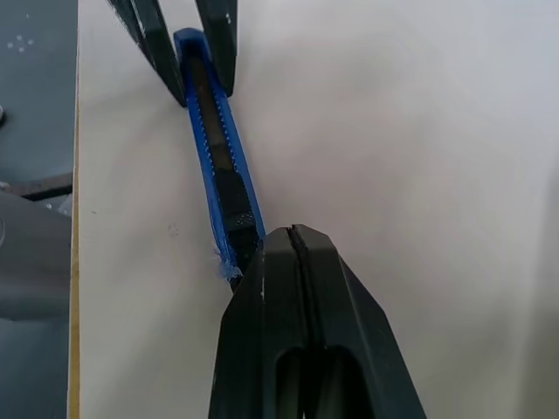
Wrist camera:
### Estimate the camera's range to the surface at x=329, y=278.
About 0.067 meters.

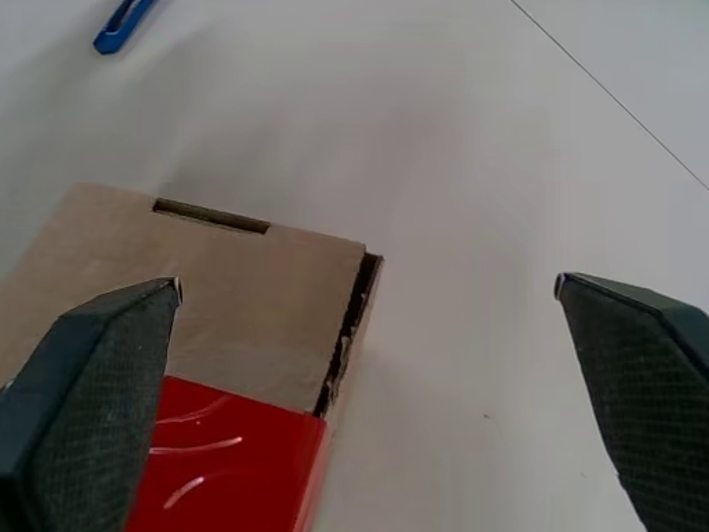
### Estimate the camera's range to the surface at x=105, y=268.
About 0.136 meters.

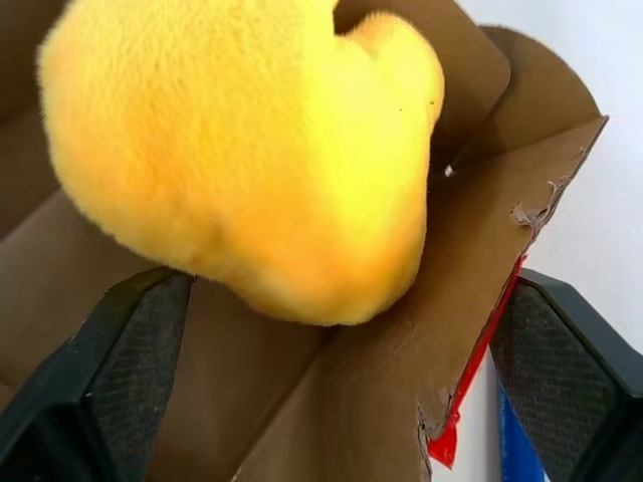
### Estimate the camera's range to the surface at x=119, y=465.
About 0.064 meters.

